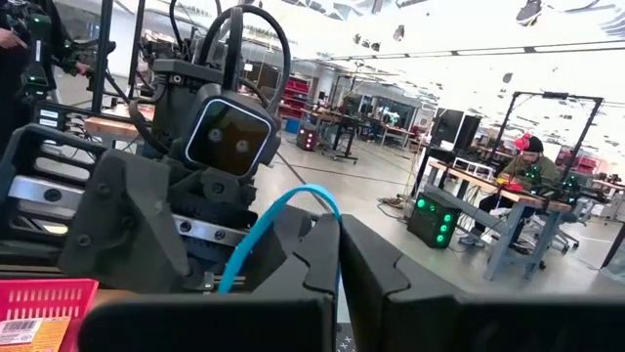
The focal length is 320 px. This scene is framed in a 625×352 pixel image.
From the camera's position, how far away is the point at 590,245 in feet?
14.216

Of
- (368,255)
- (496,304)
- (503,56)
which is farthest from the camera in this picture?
(503,56)

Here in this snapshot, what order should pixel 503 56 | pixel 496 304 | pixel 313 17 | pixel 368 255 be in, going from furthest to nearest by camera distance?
1. pixel 313 17
2. pixel 503 56
3. pixel 368 255
4. pixel 496 304

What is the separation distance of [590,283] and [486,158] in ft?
5.942

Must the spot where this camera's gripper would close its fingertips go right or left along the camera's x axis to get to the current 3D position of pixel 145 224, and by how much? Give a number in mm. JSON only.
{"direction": "left", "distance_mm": 78}

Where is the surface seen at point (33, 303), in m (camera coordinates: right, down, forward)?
(-0.364, 0.170, 0.413)

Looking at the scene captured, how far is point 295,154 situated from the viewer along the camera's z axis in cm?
537.9

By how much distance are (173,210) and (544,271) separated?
442.1cm

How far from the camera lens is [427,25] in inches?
209.48

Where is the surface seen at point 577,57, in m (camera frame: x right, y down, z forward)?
(3.542, -1.553, 4.187)

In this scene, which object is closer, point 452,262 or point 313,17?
point 452,262

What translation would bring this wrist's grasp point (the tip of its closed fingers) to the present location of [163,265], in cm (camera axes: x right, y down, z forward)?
(-6.5, 1.5, 0.8)

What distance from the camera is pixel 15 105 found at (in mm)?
1508

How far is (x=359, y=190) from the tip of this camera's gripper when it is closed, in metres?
4.545

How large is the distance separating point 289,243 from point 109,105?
2276 mm

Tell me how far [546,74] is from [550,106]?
130.5 cm

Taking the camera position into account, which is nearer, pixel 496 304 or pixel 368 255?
pixel 496 304

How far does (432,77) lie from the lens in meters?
5.724

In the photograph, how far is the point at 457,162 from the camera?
11.679 feet

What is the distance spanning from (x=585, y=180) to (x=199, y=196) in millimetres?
4125

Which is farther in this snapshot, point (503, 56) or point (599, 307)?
point (503, 56)

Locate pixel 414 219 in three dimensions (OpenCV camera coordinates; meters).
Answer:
(1.179, 0.520, 3.632)

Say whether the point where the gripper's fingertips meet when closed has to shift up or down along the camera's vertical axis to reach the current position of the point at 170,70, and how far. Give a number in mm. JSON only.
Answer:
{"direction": "up", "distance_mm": 97}

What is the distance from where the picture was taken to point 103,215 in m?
0.143

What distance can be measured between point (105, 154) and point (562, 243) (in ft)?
18.370

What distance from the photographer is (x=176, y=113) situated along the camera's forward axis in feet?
0.795

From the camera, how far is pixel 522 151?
3.090 m
